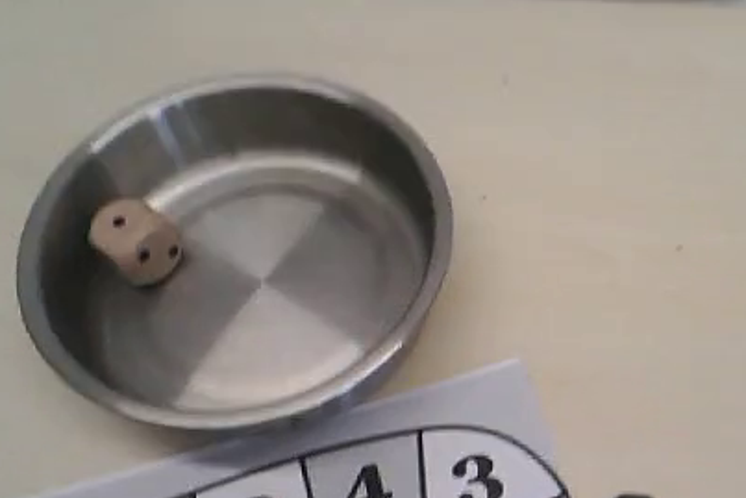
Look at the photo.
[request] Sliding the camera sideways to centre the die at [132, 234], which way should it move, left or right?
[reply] Left.
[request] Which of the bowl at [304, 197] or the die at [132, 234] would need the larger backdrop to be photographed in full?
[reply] The bowl.
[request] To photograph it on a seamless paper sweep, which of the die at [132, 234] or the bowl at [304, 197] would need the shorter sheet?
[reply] The die.
